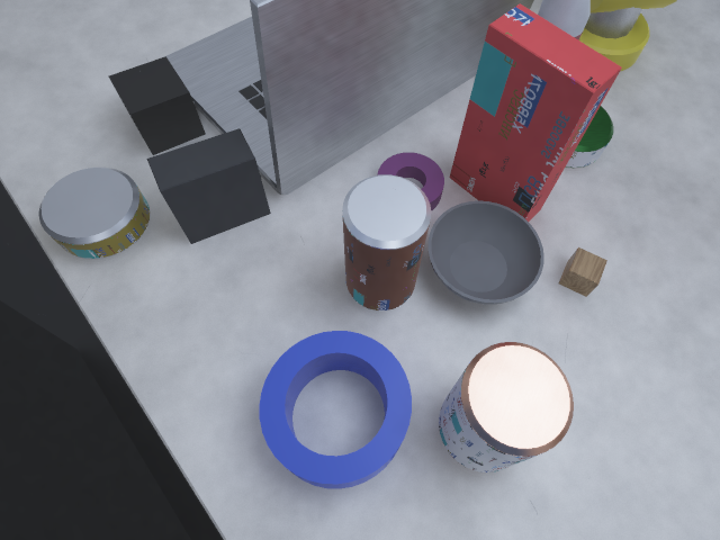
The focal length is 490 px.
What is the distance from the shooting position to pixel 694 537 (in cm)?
36.7

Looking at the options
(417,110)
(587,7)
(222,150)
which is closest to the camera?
(222,150)

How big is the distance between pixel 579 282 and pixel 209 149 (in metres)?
0.354

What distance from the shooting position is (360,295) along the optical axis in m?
0.436

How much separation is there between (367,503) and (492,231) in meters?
0.271

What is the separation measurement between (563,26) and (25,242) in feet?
4.774

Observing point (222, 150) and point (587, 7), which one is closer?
point (222, 150)

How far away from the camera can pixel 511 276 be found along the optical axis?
46.5cm

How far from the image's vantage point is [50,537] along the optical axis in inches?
24.30

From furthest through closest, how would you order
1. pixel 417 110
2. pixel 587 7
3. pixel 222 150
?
pixel 417 110, pixel 587 7, pixel 222 150

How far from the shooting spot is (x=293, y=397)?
1.322 feet

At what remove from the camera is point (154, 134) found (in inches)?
20.39

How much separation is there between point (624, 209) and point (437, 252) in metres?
0.221

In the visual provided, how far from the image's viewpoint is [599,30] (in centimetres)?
58.2

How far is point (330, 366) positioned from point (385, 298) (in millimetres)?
74

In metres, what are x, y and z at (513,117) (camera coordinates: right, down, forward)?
(0.128, -0.127, 0.403)

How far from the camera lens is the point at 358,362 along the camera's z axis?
400mm

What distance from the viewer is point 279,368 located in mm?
383

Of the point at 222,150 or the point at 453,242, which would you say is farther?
the point at 453,242

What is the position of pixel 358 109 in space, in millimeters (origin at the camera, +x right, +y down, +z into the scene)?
(-1, -154, 476)

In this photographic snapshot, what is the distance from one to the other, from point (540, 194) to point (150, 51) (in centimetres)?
48.7

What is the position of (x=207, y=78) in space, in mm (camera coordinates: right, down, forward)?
(-171, -217, 575)

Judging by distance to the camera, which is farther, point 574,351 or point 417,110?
point 417,110
